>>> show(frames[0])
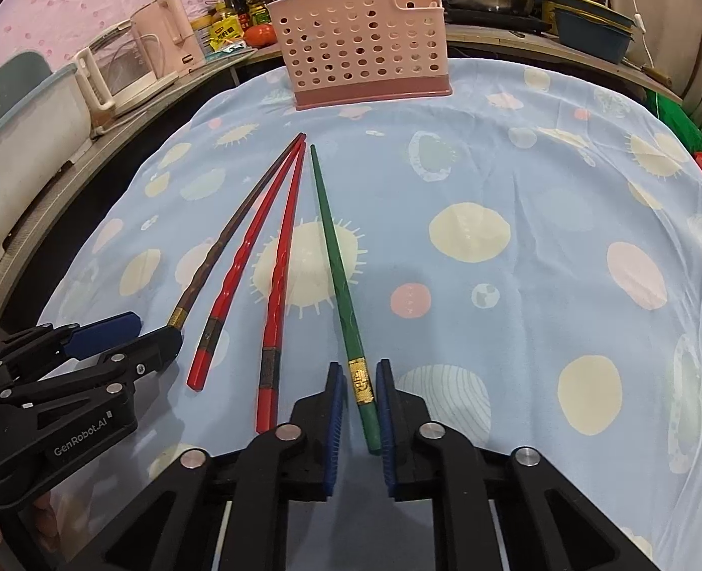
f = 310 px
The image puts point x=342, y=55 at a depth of 271 mm.
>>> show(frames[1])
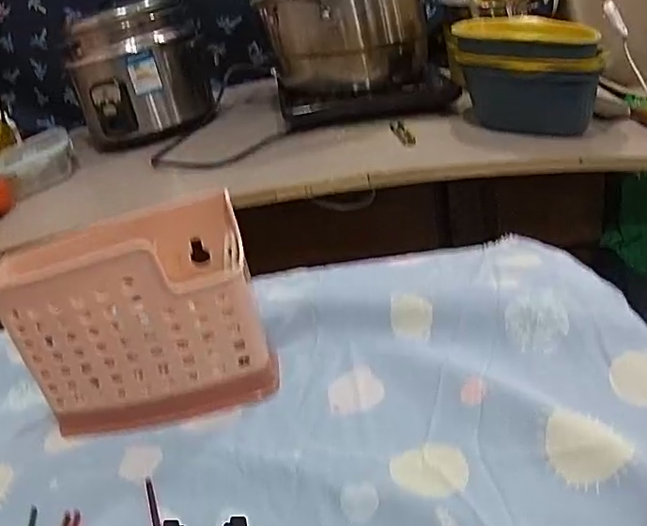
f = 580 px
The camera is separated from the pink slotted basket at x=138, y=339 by 391 mm.
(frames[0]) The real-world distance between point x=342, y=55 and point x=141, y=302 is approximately 308 mm.
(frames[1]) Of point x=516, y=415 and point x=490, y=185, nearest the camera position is point x=516, y=415.
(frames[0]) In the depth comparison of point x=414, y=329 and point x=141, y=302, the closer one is point x=414, y=329.
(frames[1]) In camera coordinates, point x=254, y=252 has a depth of 857 mm.
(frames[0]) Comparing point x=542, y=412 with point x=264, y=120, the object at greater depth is point x=264, y=120.
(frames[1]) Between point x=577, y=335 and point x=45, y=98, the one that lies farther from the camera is point x=45, y=98.
